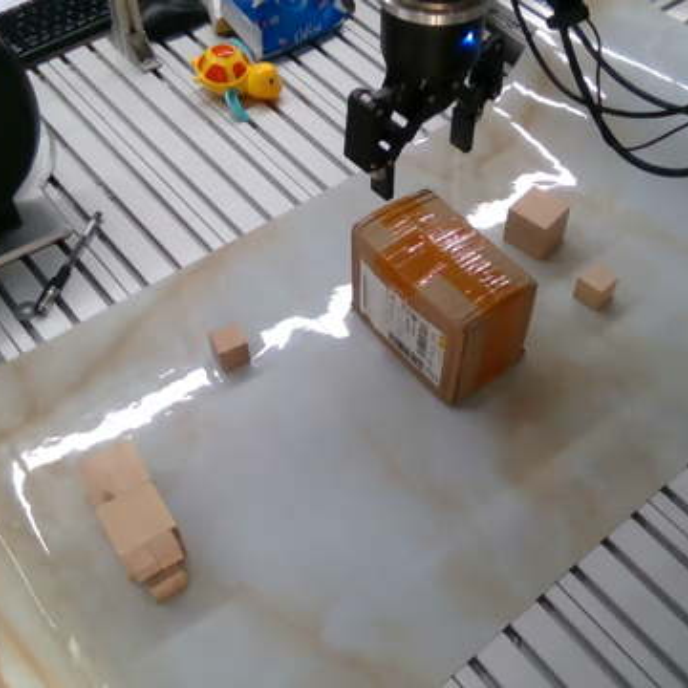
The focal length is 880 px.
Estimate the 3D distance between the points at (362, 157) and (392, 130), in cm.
3.3
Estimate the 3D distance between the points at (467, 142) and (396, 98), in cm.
11.8
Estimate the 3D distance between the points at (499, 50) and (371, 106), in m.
0.131
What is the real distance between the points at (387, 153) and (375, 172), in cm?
2.4
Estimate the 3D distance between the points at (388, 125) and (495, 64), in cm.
10.4
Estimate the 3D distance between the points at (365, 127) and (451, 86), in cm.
7.8
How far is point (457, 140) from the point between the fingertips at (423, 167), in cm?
4.2
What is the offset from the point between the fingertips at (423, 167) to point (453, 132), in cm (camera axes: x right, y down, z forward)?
2.7, -3.2, 1.4
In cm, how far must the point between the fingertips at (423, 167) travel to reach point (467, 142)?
4.4
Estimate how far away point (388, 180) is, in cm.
70.3
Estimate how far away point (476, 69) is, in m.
0.724
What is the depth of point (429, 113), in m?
0.685
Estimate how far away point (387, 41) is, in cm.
63.0
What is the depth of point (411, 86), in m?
0.650
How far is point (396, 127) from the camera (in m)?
0.672
